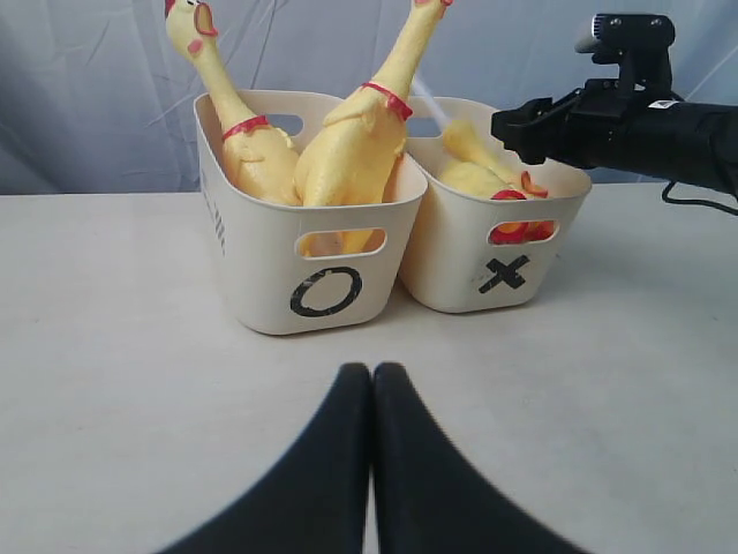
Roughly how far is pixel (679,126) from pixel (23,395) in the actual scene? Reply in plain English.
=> The Euclidean distance from pixel (679,126) to pixel (23,395) measures 50.8 centimeters.
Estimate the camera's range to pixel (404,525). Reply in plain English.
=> Looking through the camera, pixel (404,525) is about 6.4 centimeters away.
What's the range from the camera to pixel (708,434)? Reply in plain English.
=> The camera sees pixel (708,434) at a depth of 50.7 centimeters.
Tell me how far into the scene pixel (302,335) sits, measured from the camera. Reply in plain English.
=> The depth at pixel (302,335) is 52.4 centimeters.
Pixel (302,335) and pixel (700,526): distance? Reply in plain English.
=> Measured point to point, pixel (302,335) and pixel (700,526) are 34.8 centimeters apart.
